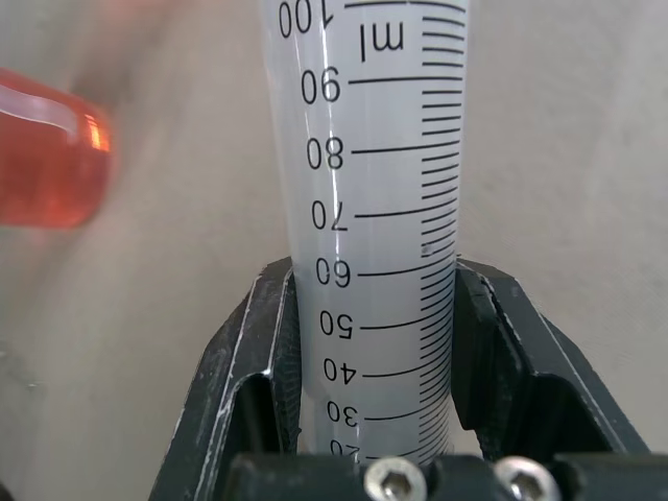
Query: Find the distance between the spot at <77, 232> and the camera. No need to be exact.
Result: 20 centimeters.
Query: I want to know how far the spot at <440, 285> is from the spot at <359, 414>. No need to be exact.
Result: It's about 3 centimeters.
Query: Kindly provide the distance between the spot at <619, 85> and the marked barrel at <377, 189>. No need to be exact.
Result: Close to 8 centimeters.
